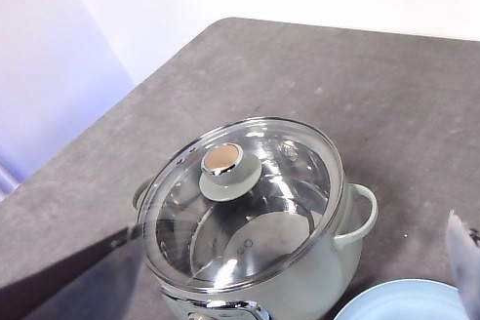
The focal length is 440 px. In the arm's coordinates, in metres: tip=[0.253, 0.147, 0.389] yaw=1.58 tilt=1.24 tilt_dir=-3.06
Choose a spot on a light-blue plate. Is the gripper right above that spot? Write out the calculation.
Light-blue plate: pixel (420, 307)
Where the gripper would land: below the image
Error right in the image ≈ 0.065 m
Error up in the image ≈ 0.167 m
Image right, in the arm's axes = (cos(yaw), sin(yaw)) = (cos(1.58), sin(1.58)) = (-0.009, 1.000)
Image up, in the arm's axes = (-sin(yaw), cos(yaw)) = (-1.000, -0.009)
Move = error right * image right + error up * image up = 0.065 * (-0.009, 1.000) + 0.167 * (-1.000, -0.009) = (-0.168, 0.063) m
Target = tip + move = (0.253, 0.147) + (-0.168, 0.063) = (0.085, 0.210) m
Length of the move = sqrt((-0.168)^2 + 0.063^2) = 0.179 m
Lined up (within 0.02 m)? 0.179 >= 0.02, so no
